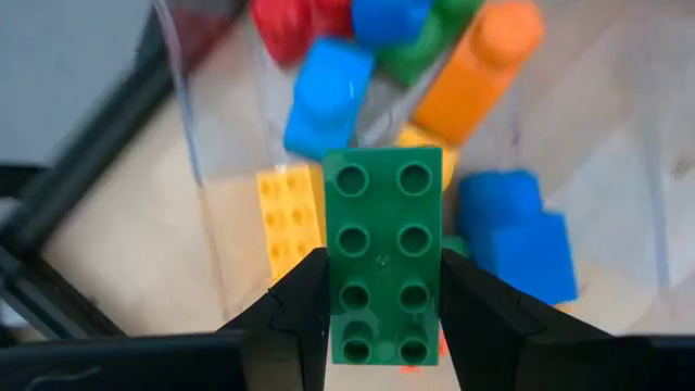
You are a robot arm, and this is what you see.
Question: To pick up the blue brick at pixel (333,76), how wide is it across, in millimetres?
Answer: It measures about 31 mm.

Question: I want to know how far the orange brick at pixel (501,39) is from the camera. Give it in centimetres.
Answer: Estimated at 15.1 cm.

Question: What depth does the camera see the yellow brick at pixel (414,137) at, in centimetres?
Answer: The yellow brick at pixel (414,137) sits about 17.1 cm away.

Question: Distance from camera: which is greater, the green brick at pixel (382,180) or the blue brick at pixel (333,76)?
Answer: It's the blue brick.

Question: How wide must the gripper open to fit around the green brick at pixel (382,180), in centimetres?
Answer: Something like 3.0 cm.

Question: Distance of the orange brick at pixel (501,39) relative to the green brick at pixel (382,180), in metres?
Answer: My estimate is 0.104 m.

